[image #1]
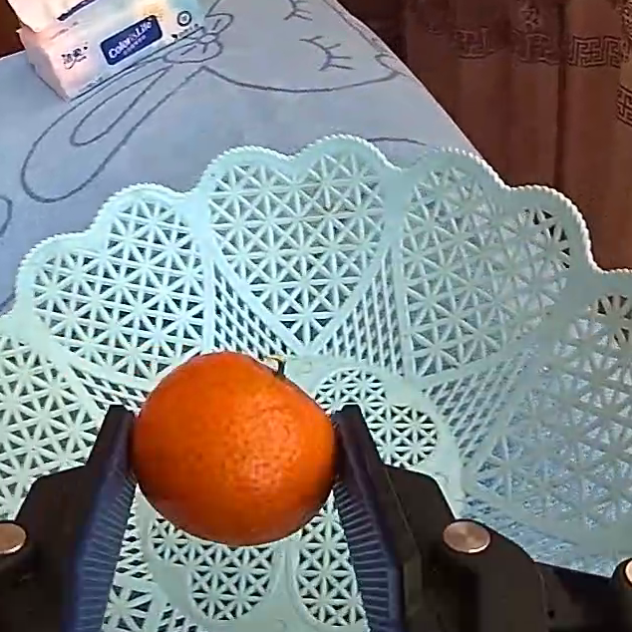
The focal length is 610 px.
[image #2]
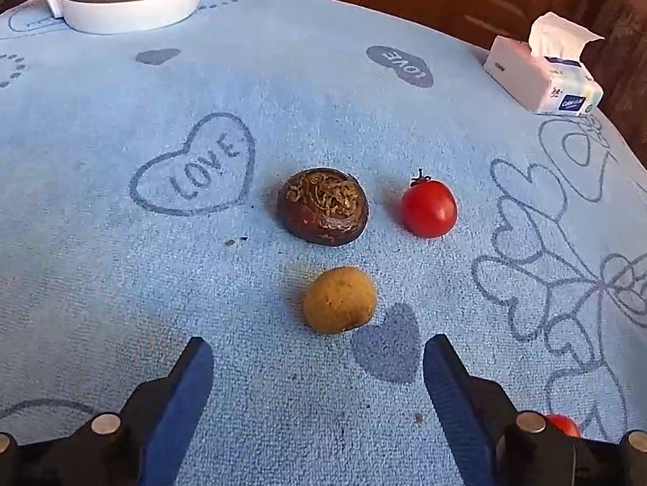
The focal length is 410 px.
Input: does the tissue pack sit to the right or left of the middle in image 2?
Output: Right.
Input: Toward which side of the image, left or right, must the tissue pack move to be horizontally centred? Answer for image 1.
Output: Right.
